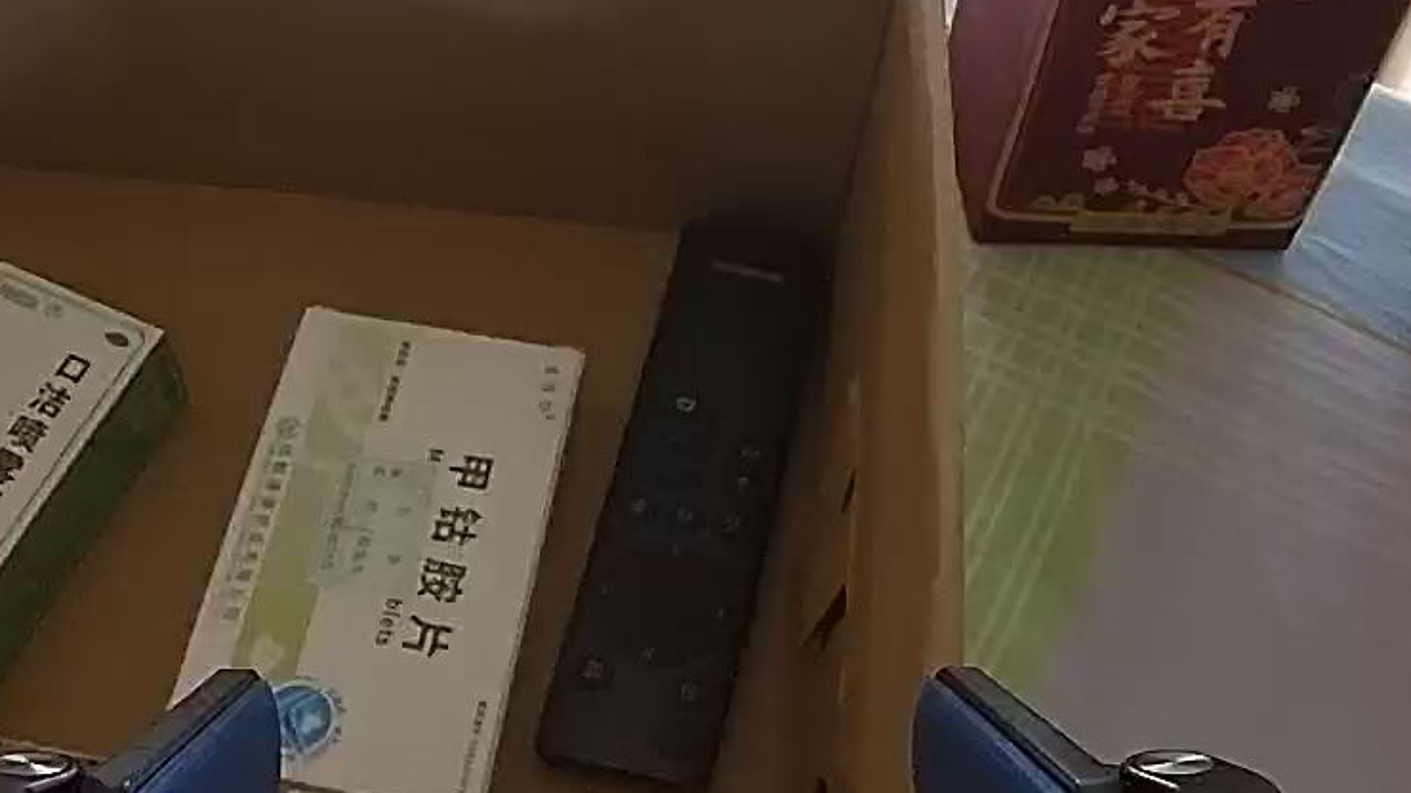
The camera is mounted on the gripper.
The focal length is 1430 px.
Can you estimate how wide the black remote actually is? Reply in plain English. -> Around 3.9 centimetres, I'd say.
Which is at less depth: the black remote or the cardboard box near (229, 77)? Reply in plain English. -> It looks like the black remote is nearer.
